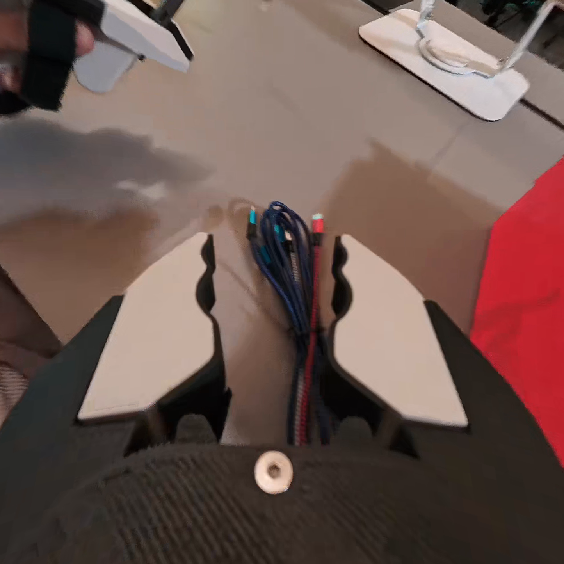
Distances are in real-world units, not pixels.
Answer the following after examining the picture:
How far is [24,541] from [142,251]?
191mm

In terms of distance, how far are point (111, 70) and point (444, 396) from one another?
24.7cm

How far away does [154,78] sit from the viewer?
289 millimetres

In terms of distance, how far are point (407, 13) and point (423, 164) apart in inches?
13.15

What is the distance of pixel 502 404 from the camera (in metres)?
0.069

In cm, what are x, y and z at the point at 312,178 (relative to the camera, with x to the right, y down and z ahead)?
(2.7, -9.6, 27.9)

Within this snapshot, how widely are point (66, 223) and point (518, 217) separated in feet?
1.139

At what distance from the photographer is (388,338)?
0.082 metres

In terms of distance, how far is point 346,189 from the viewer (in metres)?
0.282

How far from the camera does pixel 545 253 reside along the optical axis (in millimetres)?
200

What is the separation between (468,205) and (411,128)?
11.0 centimetres

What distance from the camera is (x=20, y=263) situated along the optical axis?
0.194 m

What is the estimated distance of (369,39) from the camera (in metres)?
0.400

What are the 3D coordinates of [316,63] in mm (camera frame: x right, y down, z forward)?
(42, -267, 358)

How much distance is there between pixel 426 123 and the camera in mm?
353

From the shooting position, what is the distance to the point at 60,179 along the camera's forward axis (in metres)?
0.225

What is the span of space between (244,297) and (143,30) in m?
0.176

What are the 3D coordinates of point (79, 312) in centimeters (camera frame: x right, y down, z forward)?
(-12.3, 1.7, 19.2)
